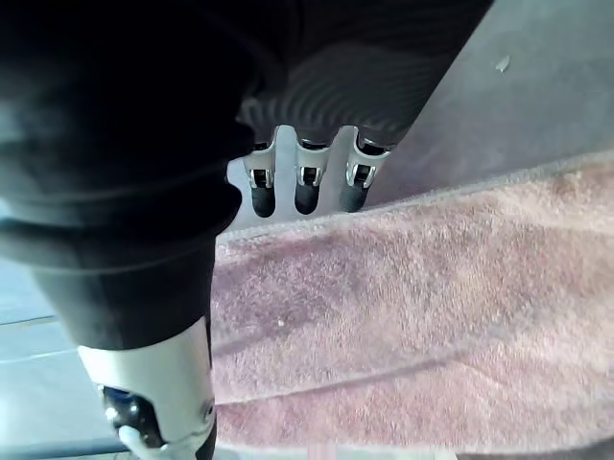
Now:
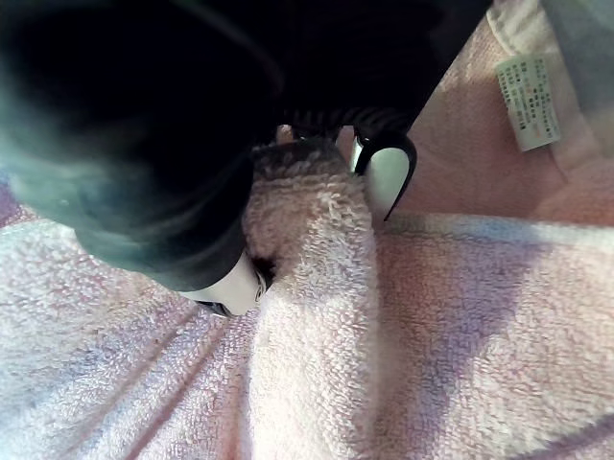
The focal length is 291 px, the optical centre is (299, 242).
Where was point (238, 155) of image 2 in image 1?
on the gripper
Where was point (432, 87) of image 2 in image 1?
on the gripper
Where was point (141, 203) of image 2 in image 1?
on the gripper
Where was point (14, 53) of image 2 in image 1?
out of view
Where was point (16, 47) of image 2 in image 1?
out of view
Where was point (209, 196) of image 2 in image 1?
on the gripper
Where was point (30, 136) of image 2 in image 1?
out of view
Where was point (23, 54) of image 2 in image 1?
out of view
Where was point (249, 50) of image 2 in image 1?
on the gripper
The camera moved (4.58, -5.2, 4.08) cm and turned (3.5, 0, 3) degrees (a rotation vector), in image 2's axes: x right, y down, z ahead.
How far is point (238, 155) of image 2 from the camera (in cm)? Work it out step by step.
Same point in image 1: it moves with the camera, so can't triangulate
Depth ~ 6.0 cm
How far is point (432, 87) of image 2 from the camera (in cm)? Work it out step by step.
Same point in image 1: it moves with the camera, so can't triangulate
Depth ~ 6.8 cm
